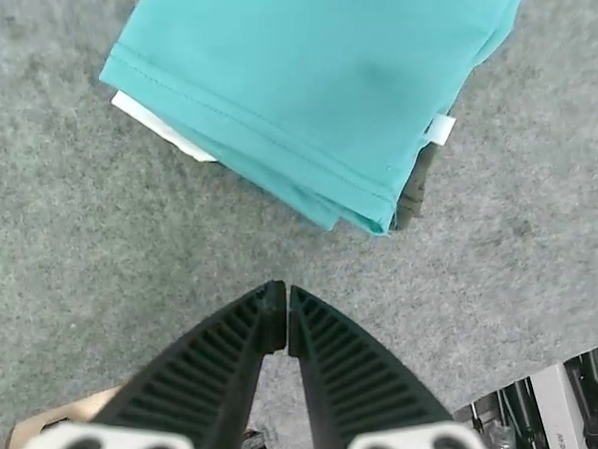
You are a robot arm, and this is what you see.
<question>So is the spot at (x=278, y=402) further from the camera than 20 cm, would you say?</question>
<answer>Yes</answer>
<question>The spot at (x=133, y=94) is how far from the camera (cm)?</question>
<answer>20.4 cm</answer>
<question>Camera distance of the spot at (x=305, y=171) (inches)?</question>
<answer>8.3 in</answer>
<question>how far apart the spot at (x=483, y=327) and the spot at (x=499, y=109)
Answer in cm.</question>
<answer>14.5 cm</answer>
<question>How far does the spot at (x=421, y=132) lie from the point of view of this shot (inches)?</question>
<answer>8.6 in</answer>
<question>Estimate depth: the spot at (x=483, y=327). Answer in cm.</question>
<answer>30.1 cm</answer>
